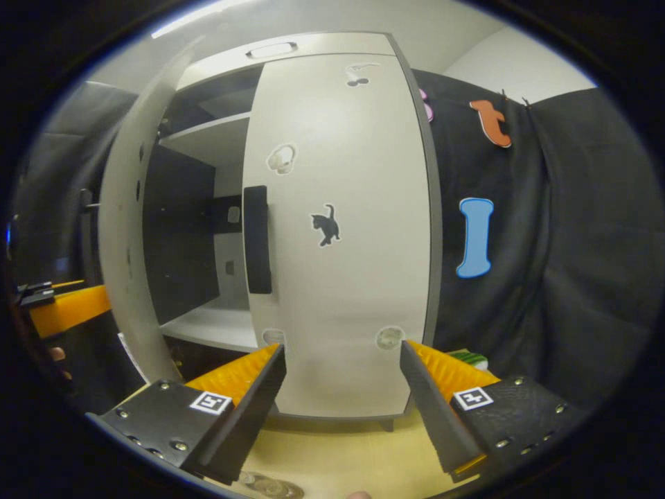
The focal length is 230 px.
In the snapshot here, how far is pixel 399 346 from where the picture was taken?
0.947ft

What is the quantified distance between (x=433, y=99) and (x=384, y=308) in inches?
31.97

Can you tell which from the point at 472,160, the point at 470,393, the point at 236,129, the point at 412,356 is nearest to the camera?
the point at 470,393

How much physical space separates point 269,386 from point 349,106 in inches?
14.50

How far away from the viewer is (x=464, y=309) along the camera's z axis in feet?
2.129

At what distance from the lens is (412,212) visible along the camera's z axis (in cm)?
26.8

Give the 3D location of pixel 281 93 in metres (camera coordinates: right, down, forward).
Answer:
(-0.084, -0.285, 0.265)

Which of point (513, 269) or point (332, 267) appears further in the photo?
point (513, 269)

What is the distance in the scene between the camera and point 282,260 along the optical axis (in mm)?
292

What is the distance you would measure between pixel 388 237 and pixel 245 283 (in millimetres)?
453

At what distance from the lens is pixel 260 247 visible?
0.843 feet

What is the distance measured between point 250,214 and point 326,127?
17.3 cm

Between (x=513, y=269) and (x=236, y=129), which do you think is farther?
(x=513, y=269)

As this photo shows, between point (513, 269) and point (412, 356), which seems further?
point (513, 269)

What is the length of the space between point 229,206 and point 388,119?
49.4cm

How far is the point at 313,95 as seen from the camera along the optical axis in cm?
26.2

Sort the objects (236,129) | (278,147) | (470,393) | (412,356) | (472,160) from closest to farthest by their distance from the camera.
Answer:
(470,393) → (412,356) → (278,147) → (236,129) → (472,160)

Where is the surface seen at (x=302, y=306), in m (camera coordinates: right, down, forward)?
(-0.042, 0.090, 0.296)

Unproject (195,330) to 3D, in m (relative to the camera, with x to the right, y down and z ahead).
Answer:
(-0.262, 0.171, 0.335)

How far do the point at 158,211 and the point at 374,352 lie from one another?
50.1 centimetres

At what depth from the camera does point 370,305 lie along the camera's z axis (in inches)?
11.28

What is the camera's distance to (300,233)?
28.6 cm

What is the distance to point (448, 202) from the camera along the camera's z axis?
61.8 centimetres
